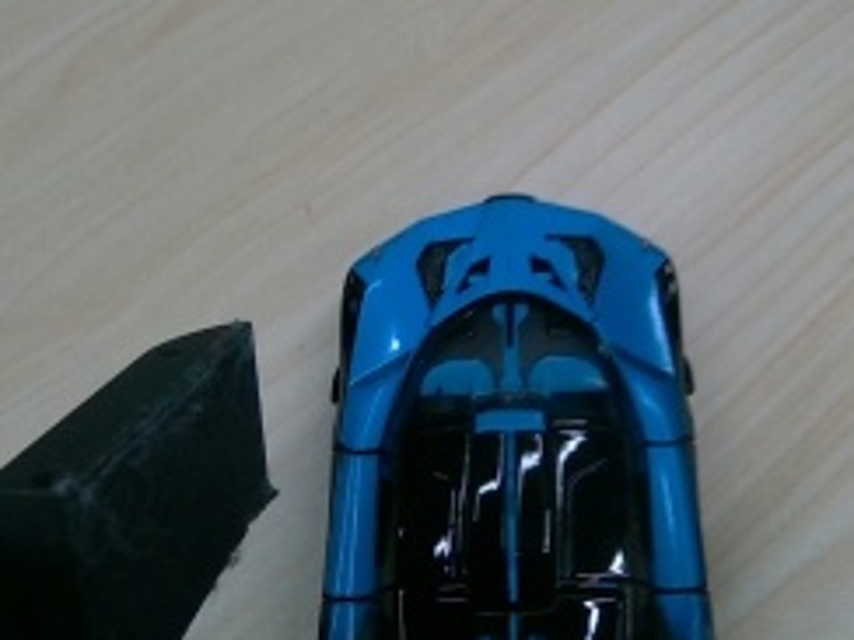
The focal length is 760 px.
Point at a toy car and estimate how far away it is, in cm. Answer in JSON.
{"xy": [516, 592], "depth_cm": 11.2}
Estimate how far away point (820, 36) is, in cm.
21.6
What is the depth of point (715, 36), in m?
0.219
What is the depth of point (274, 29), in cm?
23.1
